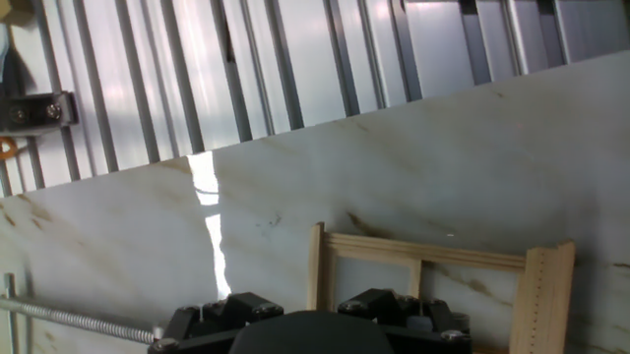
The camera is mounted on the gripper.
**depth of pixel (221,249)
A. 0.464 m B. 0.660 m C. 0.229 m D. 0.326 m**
D.

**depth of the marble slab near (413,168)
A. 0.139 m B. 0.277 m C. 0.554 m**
B.

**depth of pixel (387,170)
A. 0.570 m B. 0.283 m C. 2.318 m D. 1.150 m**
B.

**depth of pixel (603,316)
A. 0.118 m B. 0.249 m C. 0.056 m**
B.

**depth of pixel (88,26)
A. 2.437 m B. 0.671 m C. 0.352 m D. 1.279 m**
C.

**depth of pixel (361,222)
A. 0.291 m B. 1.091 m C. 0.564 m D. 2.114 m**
A.

